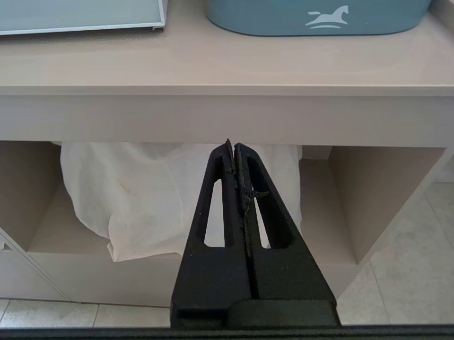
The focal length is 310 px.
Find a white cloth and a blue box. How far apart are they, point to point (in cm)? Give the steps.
White cloth: pixel (134, 182), depth: about 65.7 cm
Blue box: pixel (249, 17), depth: about 42.0 cm
Difference across the image: about 31.8 cm
Depth difference = 65.7 - 42.0 = 23.7 cm
Distance = sqrt(difference across the image^2 + depth difference^2) = sqrt(31.8^2 + 23.7^2) = 39.7 cm
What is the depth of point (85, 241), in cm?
77.4
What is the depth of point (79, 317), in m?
1.02
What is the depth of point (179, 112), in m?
0.39
